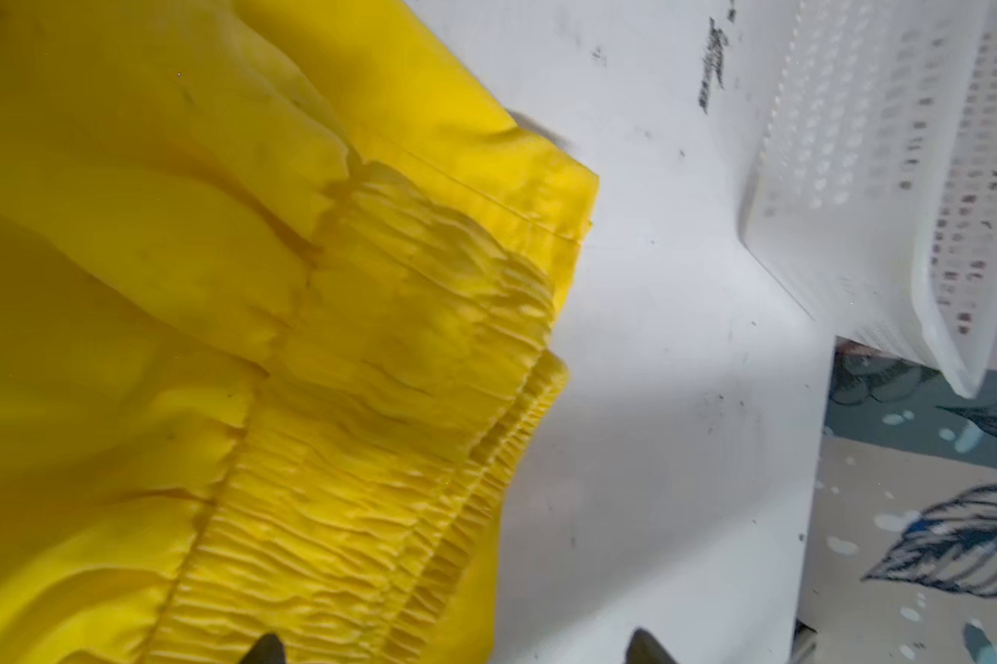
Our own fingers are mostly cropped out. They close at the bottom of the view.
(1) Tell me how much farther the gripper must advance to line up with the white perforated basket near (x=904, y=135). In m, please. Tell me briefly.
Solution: 0.214 m or so.
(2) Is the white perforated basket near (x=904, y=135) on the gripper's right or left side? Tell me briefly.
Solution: Easy: right.
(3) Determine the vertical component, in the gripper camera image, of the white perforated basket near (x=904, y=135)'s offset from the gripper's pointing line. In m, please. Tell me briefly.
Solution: About 0.069 m up.
